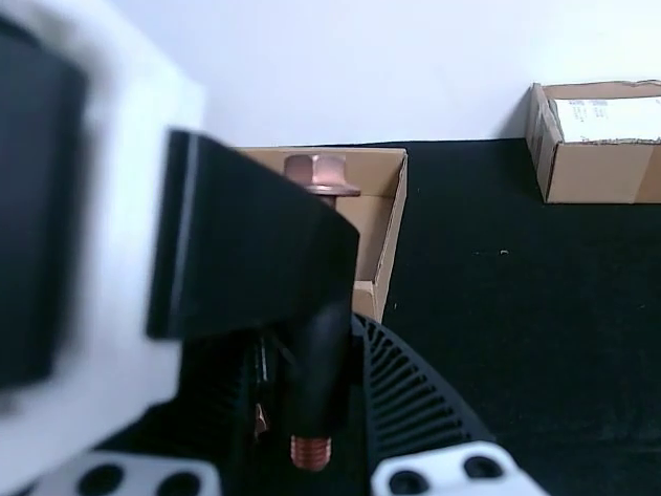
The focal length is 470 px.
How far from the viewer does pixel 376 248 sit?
34.4 centimetres

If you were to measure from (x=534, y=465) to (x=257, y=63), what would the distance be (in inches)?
15.15

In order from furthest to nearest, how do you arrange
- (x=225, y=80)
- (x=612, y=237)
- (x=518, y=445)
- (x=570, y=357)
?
1. (x=225, y=80)
2. (x=612, y=237)
3. (x=570, y=357)
4. (x=518, y=445)

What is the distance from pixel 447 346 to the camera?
0.270m

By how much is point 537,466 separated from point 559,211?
206 millimetres

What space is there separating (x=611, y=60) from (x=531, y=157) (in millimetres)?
103

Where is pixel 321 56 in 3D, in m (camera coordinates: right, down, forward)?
(-0.008, -0.173, 0.427)

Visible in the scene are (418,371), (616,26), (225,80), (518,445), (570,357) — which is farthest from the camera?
(225,80)

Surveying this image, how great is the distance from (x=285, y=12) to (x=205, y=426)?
39.8 cm

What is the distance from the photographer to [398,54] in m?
0.417

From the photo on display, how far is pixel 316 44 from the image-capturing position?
1.381ft

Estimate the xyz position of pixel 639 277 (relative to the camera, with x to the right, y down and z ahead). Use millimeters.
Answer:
(195, 18, 294)

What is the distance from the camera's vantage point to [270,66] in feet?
1.437

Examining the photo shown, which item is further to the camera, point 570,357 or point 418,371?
point 570,357

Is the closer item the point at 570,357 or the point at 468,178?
the point at 570,357

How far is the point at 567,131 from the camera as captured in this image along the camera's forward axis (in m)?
0.360

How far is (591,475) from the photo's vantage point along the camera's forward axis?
0.206 meters

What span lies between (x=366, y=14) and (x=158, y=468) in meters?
0.404

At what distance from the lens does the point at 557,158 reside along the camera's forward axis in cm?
33.6

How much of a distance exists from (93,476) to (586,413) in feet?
0.750

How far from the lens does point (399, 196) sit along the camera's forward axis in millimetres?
347

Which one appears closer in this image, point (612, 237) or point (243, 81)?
point (612, 237)

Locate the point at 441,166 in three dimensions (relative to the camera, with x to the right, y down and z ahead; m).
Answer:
(0.100, -0.074, 0.425)
